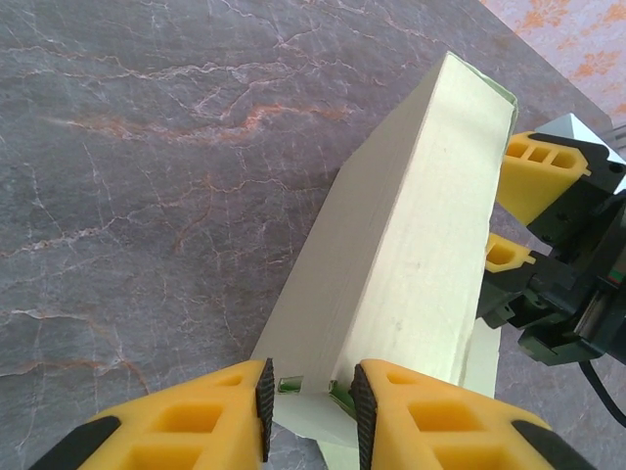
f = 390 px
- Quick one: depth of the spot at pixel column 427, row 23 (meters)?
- Around 0.365 m.
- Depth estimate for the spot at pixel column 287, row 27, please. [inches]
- About 10.0 in.
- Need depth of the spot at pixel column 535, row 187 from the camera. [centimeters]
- It's roughly 20.9 cm from the lens.
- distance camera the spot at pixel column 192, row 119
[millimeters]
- Roughly 197 mm from the viewpoint.
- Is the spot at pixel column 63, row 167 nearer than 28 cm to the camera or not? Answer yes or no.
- yes
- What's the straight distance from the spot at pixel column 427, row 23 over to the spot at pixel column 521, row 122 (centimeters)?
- They're about 16.3 cm apart.
